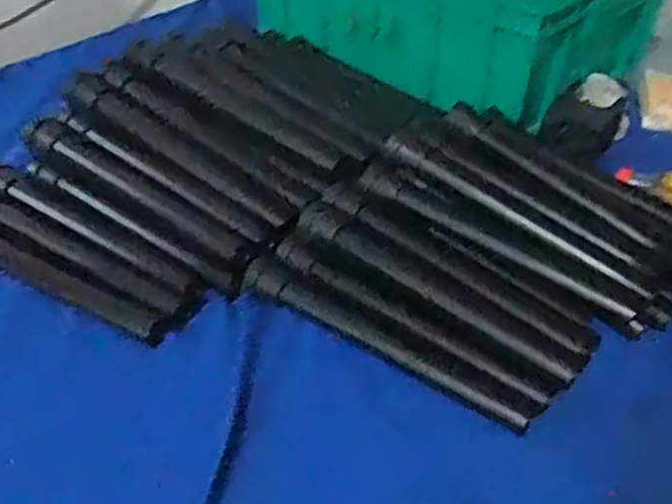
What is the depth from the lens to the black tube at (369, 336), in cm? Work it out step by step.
Edge pixels: (248, 268), (528, 418)
Real size across the view ≈ 24.2 cm
Size in the image = sqrt((528 - 248)^2 + (418 - 268)^2) = 318 px
Focal length ≈ 720 px
Distance = focal length * real size / size in the image = 720 * 24.2 / 318 = 54.8 cm
